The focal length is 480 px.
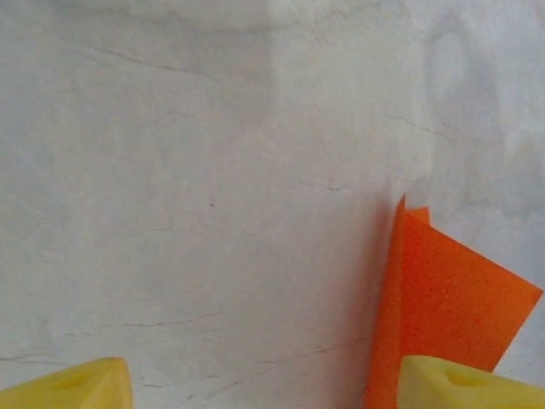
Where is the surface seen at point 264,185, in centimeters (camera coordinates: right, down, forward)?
(-0.3, -0.8, 19.6)

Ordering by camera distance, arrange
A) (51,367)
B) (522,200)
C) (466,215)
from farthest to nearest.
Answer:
(522,200) → (466,215) → (51,367)

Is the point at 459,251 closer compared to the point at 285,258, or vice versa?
the point at 285,258

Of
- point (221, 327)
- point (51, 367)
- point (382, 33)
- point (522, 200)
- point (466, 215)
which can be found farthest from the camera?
point (522, 200)

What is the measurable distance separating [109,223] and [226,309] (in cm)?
6.3

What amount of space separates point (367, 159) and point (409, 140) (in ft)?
0.126

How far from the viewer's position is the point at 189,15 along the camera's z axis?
16.3cm

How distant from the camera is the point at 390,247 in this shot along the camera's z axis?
261 mm

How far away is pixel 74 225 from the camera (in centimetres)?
14.5

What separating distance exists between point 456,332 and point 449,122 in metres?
0.126

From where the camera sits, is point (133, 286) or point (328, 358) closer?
point (133, 286)

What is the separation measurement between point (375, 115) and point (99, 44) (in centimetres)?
14.3

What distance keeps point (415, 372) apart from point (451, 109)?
0.783 ft

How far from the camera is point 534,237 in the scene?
411mm

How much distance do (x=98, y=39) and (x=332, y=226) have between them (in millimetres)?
133

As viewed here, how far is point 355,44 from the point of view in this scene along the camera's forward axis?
0.732 feet

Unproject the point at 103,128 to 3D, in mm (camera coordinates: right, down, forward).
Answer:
(-54, -24, 148)

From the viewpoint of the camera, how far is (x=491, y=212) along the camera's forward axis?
0.346 m

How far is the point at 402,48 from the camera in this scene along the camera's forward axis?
0.248 meters

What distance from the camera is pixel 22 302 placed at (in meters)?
0.138

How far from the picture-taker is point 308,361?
22.9 cm

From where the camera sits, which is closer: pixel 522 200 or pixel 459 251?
pixel 459 251

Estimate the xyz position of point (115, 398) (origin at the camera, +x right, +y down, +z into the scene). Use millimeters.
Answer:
(-28, 35, 83)
